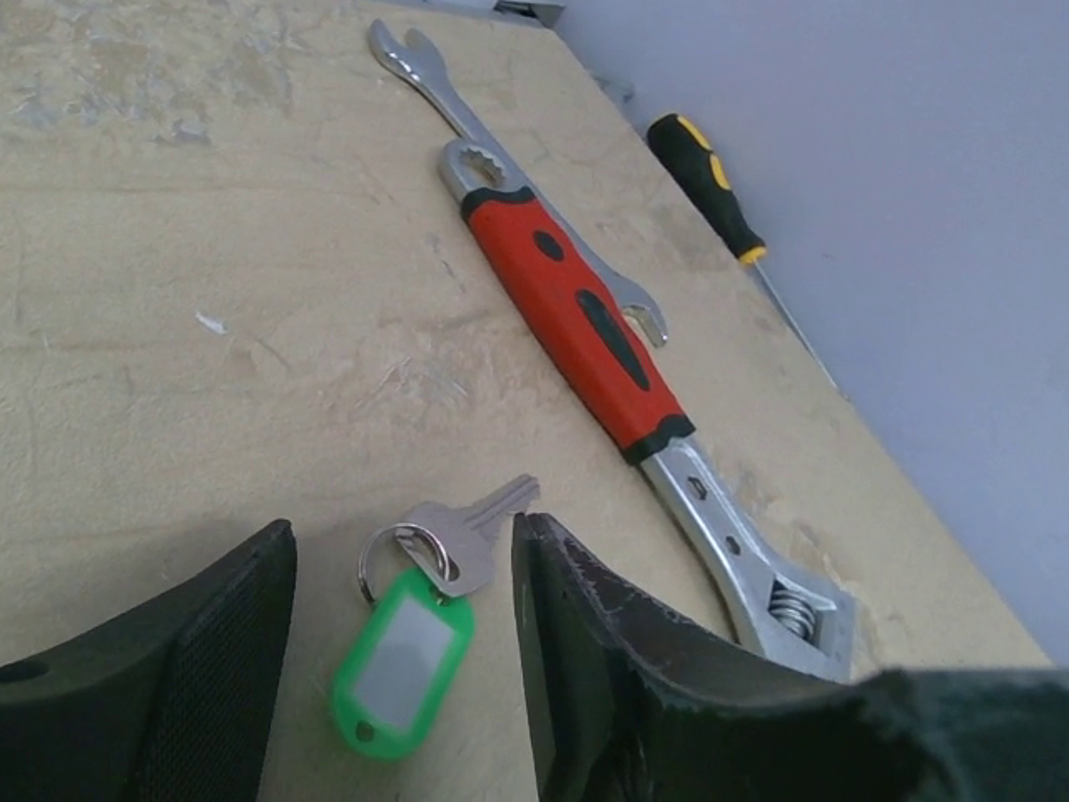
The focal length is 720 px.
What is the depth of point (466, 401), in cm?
20.9
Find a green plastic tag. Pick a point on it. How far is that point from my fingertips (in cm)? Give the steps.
Where the fingertips would meet: at (413, 525), depth ~ 14.8 cm
Green plastic tag: at (395, 677), depth ~ 14.4 cm
Ahead = object depth - fingertip depth = 14.4 - 14.8 = -0.4 cm
Right of the fingertips ~ -0.4 cm
Down from the fingertips ~ 3.0 cm
Distance = sqrt(ahead**2 + right**2 + down**2) = sqrt((-0.4)**2 + (-0.4)**2 + 3.0**2) = 3.1 cm
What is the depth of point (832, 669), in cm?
20.7
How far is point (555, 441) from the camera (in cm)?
22.0
